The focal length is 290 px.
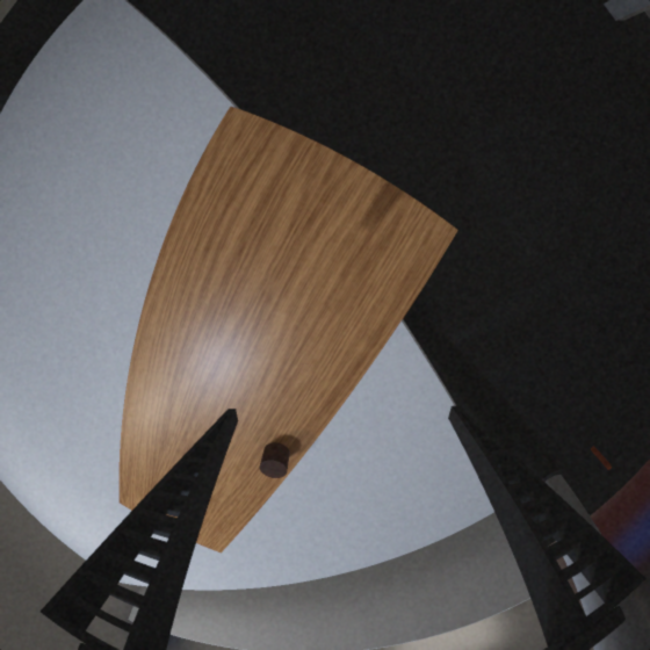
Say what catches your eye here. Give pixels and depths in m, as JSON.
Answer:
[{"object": "cylinder", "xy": [274, 460], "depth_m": 0.286}]

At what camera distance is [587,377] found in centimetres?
124.0

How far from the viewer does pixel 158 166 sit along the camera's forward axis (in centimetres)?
21.2

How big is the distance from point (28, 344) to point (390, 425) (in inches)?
22.02

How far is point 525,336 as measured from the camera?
114.8 centimetres

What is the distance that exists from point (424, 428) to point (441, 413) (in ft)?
0.090

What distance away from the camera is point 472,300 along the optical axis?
1.096 metres

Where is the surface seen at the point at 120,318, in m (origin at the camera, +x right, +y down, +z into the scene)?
(-0.231, -0.007, 0.264)

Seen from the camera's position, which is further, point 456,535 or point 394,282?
point 456,535

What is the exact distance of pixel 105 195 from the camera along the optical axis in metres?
0.218

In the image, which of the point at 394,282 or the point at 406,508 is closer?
the point at 394,282

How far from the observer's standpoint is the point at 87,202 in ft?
0.719

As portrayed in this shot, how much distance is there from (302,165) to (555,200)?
4.487 ft

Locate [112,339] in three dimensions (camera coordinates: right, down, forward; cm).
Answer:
(-25.3, 1.7, 27.3)

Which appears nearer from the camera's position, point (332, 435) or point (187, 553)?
point (187, 553)

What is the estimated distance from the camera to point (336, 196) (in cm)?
22.5

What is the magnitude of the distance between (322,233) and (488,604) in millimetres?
698

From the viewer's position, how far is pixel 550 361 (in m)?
1.197
